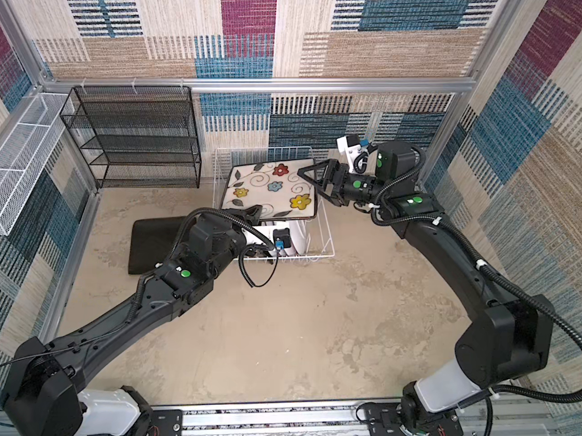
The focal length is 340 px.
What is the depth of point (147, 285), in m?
0.537
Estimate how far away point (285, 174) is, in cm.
81.8
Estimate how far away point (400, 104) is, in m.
1.047
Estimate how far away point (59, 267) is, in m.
1.048
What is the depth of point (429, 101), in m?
1.038
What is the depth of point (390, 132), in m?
1.127
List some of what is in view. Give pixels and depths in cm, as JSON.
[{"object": "black mesh shelf rack", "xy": [128, 136], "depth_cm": 112.5}]
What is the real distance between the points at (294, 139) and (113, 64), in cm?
58.6
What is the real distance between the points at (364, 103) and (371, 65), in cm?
12.4
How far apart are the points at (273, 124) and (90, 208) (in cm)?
70.4
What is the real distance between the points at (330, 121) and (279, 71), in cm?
24.7
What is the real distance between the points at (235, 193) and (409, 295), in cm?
57.0
